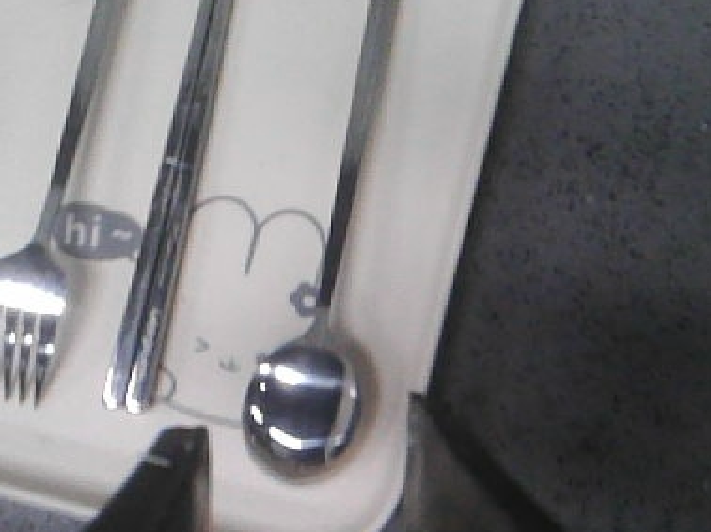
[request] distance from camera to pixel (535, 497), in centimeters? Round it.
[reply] around 29 centimeters
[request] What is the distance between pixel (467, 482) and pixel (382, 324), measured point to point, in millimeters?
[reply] around 193 millimeters
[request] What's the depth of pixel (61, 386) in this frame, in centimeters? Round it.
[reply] around 29 centimeters
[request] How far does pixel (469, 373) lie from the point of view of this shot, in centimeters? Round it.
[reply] around 29 centimeters
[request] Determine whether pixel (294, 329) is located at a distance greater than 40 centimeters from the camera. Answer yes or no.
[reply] no
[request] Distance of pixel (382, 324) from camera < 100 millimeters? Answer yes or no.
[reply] no
